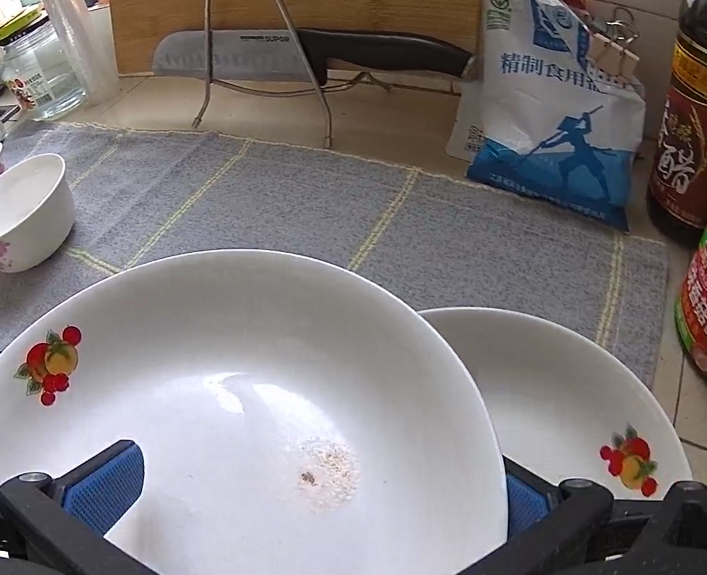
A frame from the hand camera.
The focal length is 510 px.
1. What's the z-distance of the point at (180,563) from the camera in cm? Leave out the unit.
12.7
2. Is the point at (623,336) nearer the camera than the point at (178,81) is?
yes
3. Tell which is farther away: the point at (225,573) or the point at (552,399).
point at (552,399)
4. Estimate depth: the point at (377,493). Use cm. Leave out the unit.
13.5
